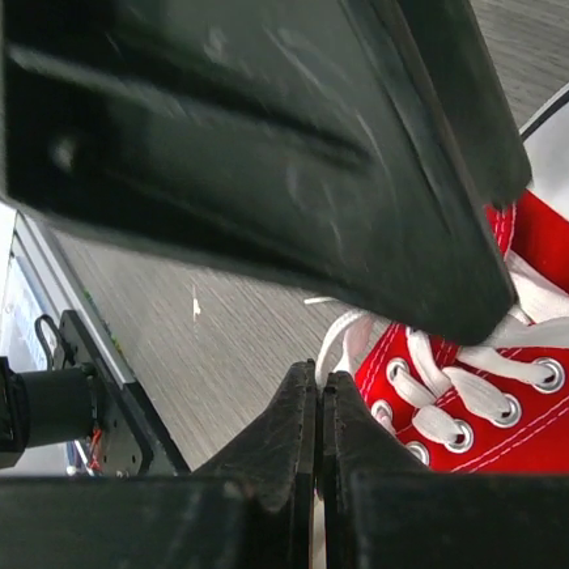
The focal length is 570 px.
Tell me the distance from the viewpoint to the eyelets at pixel [547, 377].
A) 10.5 cm B) 7.1 cm C) 23.1 cm D) 15.6 cm
-> D
Give the horizontal offset in the image from the fingertips to the eyelets at pixel [547, 377].
A) 6.2 cm to the left B) 6.2 cm to the right
-> B
